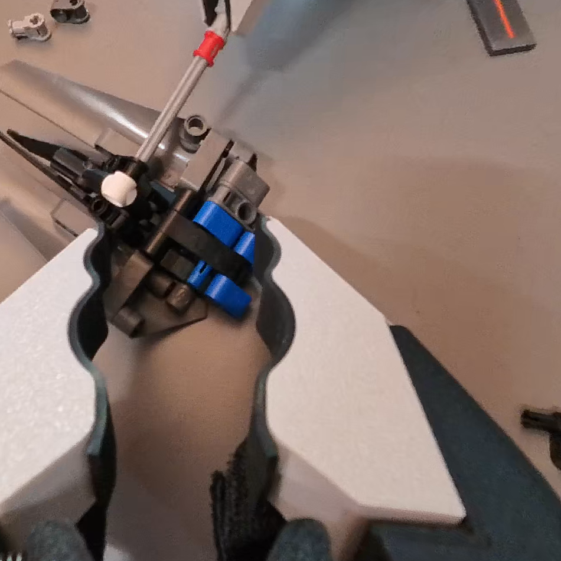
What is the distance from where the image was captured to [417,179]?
0.181m

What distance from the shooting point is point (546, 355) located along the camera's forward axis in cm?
16.6

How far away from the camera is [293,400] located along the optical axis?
7.9cm

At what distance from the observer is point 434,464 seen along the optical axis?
73 mm

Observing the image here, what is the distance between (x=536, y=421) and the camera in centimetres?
15.4

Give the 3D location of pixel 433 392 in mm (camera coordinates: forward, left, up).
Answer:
(86, -24, -18)

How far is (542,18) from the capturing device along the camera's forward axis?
0.677 ft

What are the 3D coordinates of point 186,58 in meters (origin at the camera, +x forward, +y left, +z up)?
(0.188, 0.039, 0.090)

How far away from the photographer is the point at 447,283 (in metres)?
0.170

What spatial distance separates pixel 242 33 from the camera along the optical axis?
146 mm

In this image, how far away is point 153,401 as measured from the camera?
0.148 metres

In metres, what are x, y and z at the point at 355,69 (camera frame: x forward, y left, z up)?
(0.193, -0.027, 0.081)
